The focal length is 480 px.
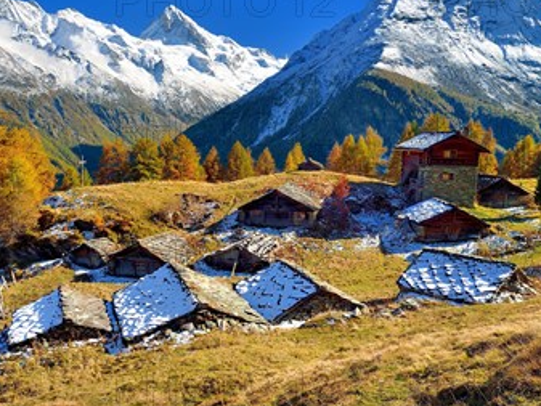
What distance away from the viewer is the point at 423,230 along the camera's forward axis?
173 ft

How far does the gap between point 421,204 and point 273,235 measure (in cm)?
1743

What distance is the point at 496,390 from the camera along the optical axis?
12605mm

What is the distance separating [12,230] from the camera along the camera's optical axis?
170 feet

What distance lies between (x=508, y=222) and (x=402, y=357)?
43.4 m

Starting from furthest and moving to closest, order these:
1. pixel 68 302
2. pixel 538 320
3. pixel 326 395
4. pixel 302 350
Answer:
pixel 68 302
pixel 302 350
pixel 538 320
pixel 326 395

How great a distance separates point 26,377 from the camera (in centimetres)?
2360

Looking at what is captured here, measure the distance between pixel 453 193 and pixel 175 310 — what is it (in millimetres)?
44548

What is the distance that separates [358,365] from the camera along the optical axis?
17547 millimetres

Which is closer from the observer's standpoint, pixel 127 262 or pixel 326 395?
pixel 326 395

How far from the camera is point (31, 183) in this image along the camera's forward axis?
193 feet

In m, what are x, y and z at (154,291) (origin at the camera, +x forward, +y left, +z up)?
(31.99, 7.55, -5.74)

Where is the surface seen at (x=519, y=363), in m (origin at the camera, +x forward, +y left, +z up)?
(13.63, -6.89, -4.43)

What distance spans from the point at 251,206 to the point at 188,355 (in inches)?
1383

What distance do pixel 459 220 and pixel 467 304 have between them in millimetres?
23806

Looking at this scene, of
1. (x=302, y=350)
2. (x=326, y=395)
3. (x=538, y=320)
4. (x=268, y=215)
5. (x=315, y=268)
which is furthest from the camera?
(x=268, y=215)

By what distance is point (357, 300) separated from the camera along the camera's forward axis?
32.6m

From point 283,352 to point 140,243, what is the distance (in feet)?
86.0

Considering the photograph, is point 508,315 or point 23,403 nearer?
point 23,403

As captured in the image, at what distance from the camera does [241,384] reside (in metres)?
19.2

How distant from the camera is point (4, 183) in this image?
56.9 meters

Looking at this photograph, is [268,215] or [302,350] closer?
[302,350]

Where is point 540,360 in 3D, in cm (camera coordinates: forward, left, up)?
(1336, -732, -426)
